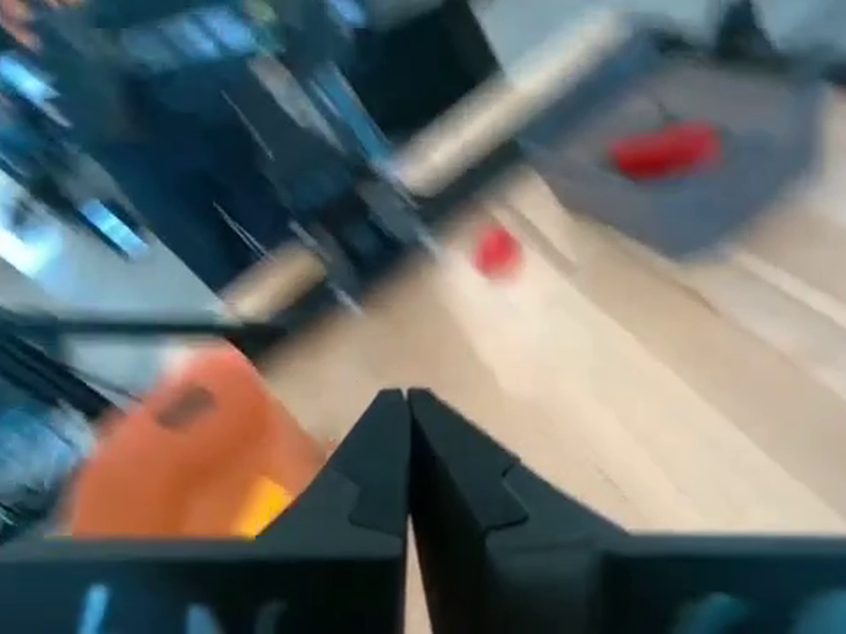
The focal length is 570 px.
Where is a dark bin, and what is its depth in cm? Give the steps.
Position in the image: (654, 87)
Opposite edges: (589, 216), (759, 70)
Apparent size = sqrt((759 - 589)**2 + (216 - 70)**2) = 224 px
Physical size ~ 18.2 cm
Distance from the camera = focal length * physical size / apparent size = 570 * 18.2 / 224 = 46.3 cm
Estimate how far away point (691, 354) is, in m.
0.35
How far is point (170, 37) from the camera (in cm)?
29.6
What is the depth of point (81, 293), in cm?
395.2
